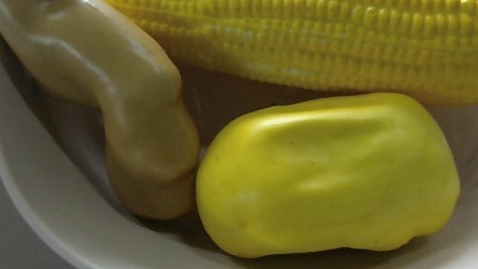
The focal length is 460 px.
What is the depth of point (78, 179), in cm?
16.3
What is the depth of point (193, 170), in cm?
15.6
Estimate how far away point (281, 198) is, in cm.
13.4
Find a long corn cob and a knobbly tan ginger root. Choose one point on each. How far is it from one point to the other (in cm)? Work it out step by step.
Long corn cob: at (435, 36), depth ≈ 14.8 cm
Knobbly tan ginger root: at (83, 51), depth ≈ 13.7 cm
Difference across the image ≈ 11.0 cm
Depth difference = 14.8 - 13.7 = 1.1 cm
Straight-line distance = sqrt(difference across the image^2 + depth difference^2) = sqrt(11.0^2 + 1.1^2) = 11.1 cm
